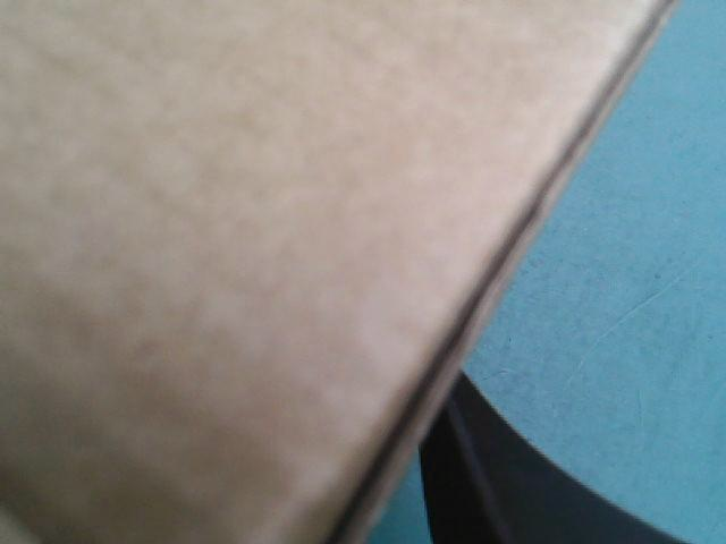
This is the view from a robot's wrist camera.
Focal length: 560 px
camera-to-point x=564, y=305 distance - 23.4 cm
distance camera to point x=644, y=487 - 20.8 cm
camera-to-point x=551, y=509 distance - 6.7 cm
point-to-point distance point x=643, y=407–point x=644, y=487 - 2.9 cm
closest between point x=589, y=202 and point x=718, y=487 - point x=718, y=487
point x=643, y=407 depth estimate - 21.9 cm
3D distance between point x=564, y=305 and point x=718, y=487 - 8.5 cm
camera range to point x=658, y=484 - 20.9 cm
